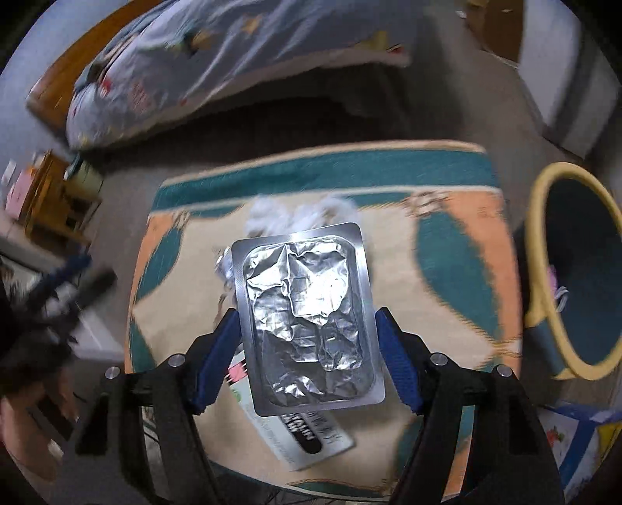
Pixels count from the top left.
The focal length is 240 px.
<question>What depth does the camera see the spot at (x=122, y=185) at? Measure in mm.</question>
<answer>920 millimeters</answer>
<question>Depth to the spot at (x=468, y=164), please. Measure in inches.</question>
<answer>8.4 inches</answer>
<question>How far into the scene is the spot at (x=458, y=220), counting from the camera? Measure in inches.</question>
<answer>8.0 inches</answer>
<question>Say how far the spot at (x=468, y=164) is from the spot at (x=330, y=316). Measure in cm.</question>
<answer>24.0 centimeters</answer>
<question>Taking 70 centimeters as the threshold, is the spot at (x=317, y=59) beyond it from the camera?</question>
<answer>no</answer>
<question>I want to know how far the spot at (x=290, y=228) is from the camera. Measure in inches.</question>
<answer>9.6 inches</answer>
